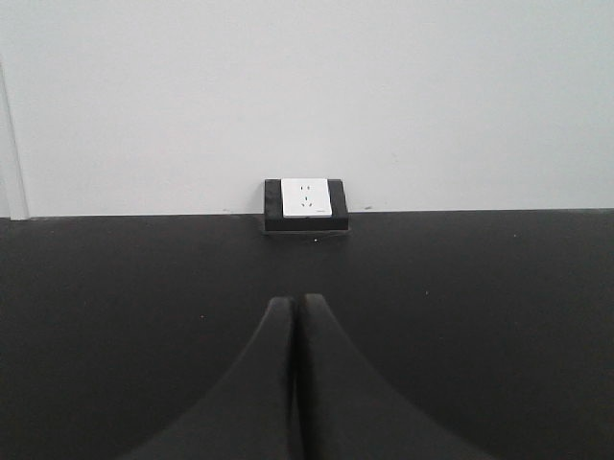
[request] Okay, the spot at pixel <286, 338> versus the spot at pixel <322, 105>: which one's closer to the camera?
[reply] The spot at pixel <286, 338>.
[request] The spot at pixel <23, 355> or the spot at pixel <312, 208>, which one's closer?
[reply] The spot at pixel <23, 355>.
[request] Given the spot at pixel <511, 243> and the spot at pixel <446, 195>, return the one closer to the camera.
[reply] The spot at pixel <511, 243>.
